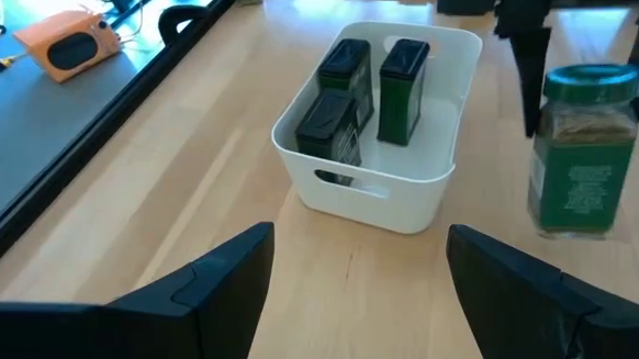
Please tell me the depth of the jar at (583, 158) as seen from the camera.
Around 20.2 cm
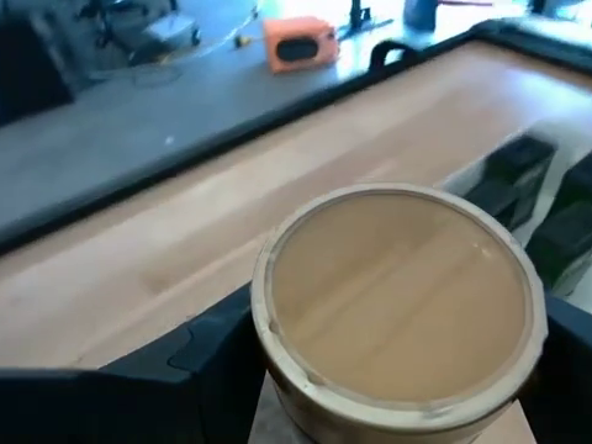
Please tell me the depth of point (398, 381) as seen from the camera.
Around 7.2 cm
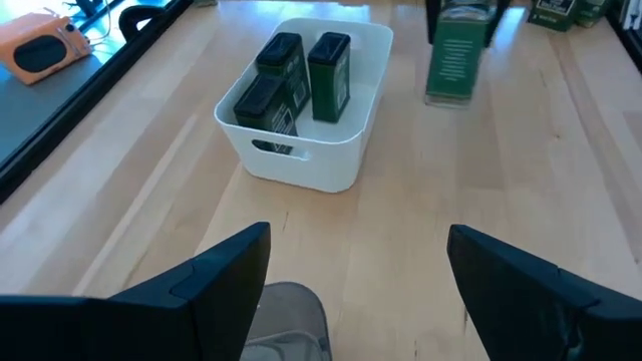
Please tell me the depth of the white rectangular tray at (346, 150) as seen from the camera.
Around 27.5 cm
